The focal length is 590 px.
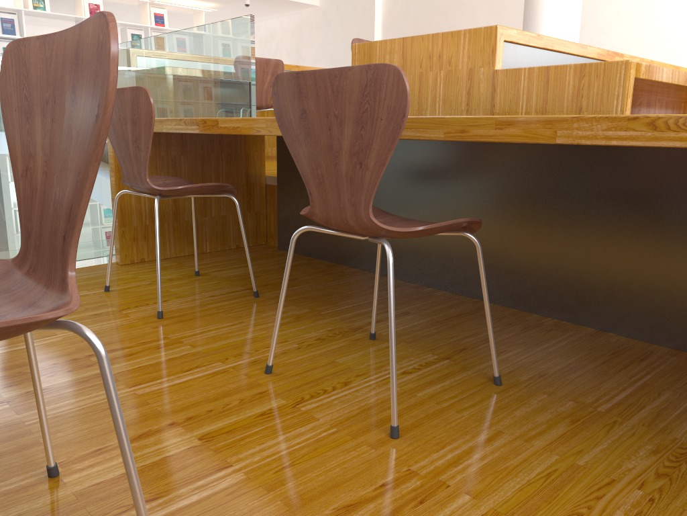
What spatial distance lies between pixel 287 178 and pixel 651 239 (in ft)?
5.33

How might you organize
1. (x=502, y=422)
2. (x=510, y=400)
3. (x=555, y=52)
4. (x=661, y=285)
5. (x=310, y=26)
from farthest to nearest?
(x=310, y=26)
(x=555, y=52)
(x=661, y=285)
(x=510, y=400)
(x=502, y=422)

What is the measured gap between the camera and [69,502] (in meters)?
0.93

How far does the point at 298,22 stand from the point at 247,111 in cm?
701

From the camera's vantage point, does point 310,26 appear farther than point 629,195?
Yes

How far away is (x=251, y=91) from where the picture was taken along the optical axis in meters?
3.00

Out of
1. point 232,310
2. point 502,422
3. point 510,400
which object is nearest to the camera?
point 502,422

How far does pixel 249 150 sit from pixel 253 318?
1.25 metres

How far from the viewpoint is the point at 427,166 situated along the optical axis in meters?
2.17

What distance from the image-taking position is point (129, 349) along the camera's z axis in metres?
1.58

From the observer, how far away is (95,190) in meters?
2.45

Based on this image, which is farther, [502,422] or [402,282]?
[402,282]

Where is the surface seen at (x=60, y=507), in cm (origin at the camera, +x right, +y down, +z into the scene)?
(-44, 39, 92)

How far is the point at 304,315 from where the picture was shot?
1.88m

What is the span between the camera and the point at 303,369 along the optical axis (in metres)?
1.46

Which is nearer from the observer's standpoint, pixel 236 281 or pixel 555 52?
pixel 236 281

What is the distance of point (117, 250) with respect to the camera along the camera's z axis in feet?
8.26

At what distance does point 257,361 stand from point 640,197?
3.71 ft

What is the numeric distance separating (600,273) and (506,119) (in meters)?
0.85

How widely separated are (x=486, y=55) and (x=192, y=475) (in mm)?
1805

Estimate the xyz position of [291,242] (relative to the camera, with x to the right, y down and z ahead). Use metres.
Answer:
(-0.12, -0.04, 1.35)

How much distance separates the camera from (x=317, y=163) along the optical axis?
1.23 m

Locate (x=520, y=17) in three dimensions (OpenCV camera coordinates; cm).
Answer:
(196, -267, 661)
